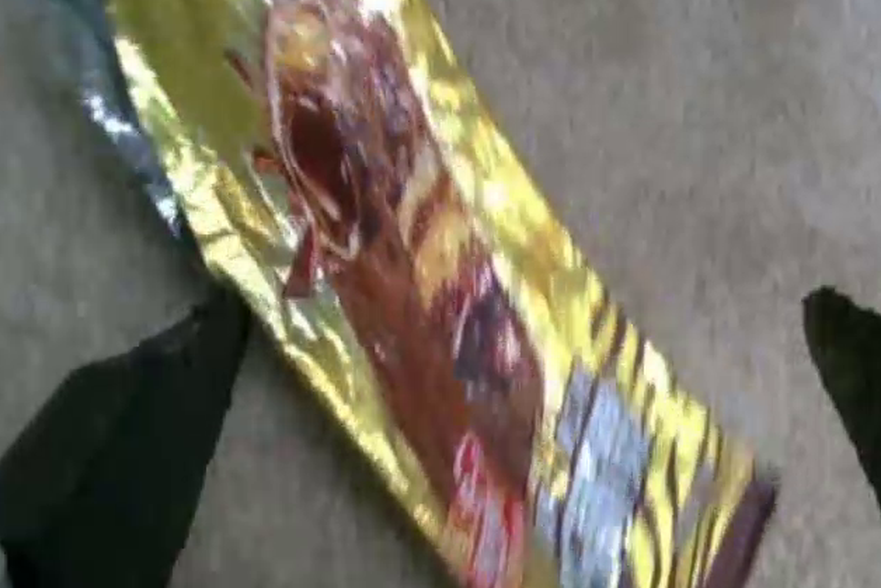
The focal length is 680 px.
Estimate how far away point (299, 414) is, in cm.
13.6
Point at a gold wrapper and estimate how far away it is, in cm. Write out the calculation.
Location: (434, 285)
Edges: (272, 333), (519, 162)
Span in pixels = √((519 - 272)² + (333 - 162)²) = 300 px
Real span ≈ 7.1 cm
Distance from the camera = focal length · real span / span in pixels = 680 · 7.1 / 300 = 16.1 cm
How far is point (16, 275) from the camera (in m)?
0.12
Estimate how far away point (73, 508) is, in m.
0.07
